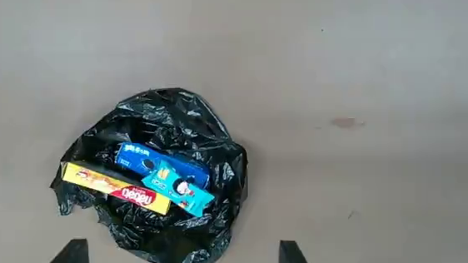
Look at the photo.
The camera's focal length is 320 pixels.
Measure the sideways offset of the blue pouch at (x=161, y=166) from the jaws. (Unit: cm) Answer: Left: 7.5 cm.
find the forward offset of the blue pouch at (x=161, y=166) from the fingertips along the approach axis
(Unit: cm) Answer: 42.7 cm.
